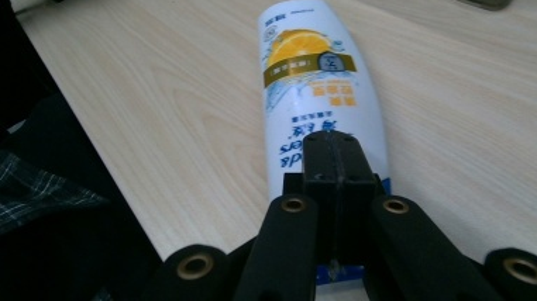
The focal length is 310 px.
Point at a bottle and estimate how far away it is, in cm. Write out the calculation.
Position in the image: (319, 89)
Opposite edges: (263, 101), (374, 93)
Apparent span = √((374 − 263)² + (101 − 93)²) = 111 px
True span ≈ 5.8 cm
Depth = focal length × true span ÷ apparent span = 310 × 5.8 ÷ 111 = 16.2 cm
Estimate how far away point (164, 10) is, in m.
0.300
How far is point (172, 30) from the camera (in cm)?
27.7
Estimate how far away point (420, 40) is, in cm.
20.0
